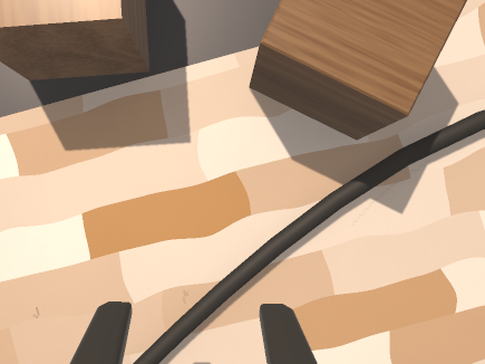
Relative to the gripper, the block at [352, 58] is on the right.
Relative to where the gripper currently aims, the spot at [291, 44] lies 2 centimetres to the right and 5 centimetres up.
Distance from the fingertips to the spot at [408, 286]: 7 centimetres.
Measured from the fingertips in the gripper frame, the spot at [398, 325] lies 6 centimetres to the right, 3 centimetres down and 3 centimetres forward.
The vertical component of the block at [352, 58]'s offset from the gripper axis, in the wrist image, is 4 centimetres up.
